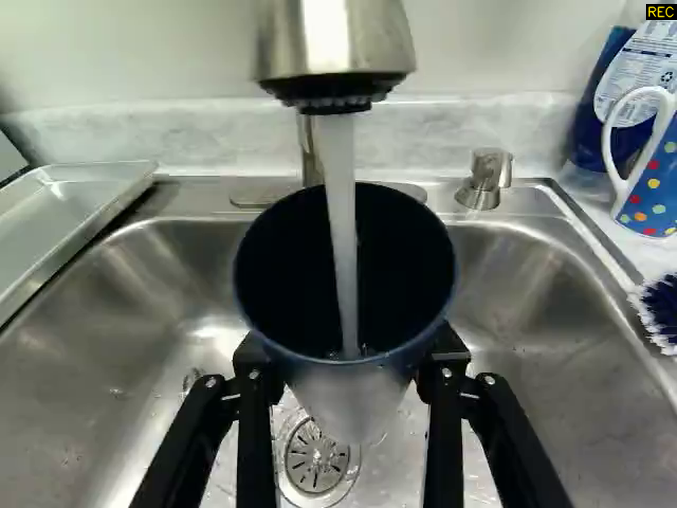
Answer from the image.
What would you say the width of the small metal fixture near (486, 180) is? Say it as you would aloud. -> four centimetres
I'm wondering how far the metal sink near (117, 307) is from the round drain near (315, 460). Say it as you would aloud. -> thirty-one centimetres
